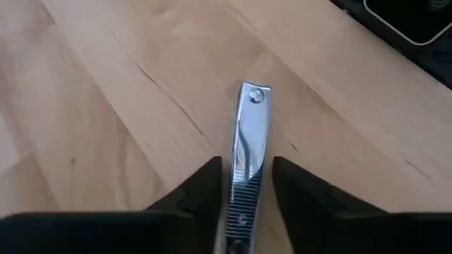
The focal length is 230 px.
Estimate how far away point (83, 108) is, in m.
0.115
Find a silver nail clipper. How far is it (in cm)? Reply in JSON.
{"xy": [255, 96], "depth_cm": 10.2}
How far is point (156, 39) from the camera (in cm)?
12.6
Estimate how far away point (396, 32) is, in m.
0.117
